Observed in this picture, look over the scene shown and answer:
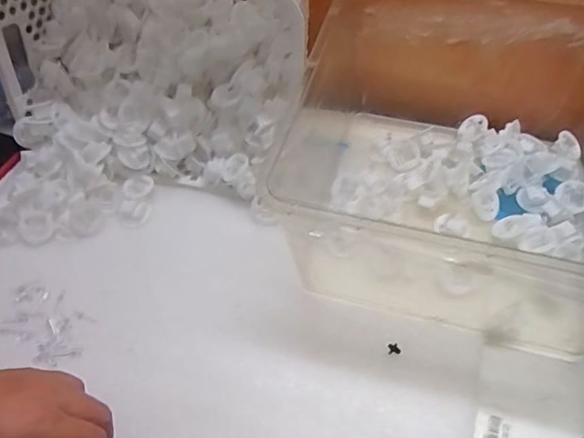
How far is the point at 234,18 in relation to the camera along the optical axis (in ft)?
1.584

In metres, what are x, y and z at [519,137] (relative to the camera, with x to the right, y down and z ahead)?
(0.240, -0.086, 0.536)

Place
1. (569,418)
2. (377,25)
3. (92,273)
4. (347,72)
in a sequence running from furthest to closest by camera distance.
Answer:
(347,72) → (377,25) → (92,273) → (569,418)

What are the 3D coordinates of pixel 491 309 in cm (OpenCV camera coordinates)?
(16.9, 7.7, 42.0)

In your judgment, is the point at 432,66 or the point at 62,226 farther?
the point at 432,66

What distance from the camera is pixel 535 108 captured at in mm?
567

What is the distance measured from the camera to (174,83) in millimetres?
510

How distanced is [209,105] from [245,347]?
25.1cm

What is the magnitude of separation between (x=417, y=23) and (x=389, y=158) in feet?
0.448

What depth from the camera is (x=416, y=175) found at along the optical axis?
50.3cm

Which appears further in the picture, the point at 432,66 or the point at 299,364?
the point at 432,66

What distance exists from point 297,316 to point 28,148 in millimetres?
342

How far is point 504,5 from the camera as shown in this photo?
1.563 ft

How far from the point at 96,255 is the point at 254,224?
15.9 centimetres

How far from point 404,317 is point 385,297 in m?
0.024

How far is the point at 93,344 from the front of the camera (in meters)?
0.424

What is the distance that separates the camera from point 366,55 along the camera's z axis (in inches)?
22.14

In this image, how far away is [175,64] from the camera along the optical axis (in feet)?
1.618

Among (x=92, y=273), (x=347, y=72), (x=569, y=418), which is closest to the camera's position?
(x=569, y=418)

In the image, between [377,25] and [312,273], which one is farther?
[377,25]

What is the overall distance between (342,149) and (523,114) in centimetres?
21.3

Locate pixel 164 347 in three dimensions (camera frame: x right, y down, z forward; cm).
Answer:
(-11.1, 11.3, 42.3)

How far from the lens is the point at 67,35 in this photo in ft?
1.747
